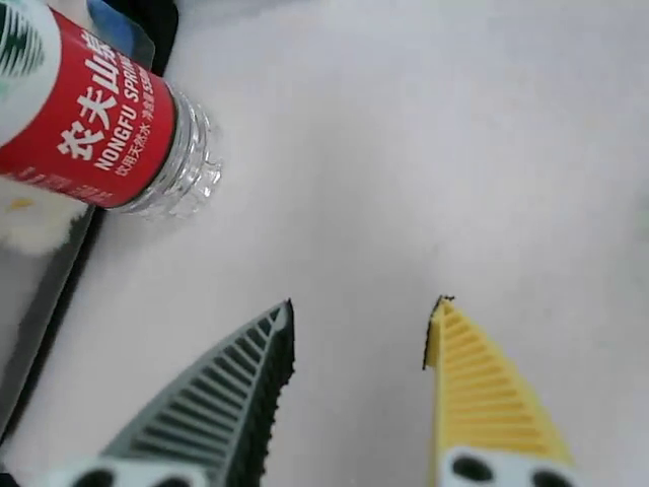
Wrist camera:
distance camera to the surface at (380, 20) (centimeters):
19.8
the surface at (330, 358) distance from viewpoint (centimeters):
17.4
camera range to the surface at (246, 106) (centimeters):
22.8
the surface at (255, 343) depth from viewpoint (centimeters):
11.1
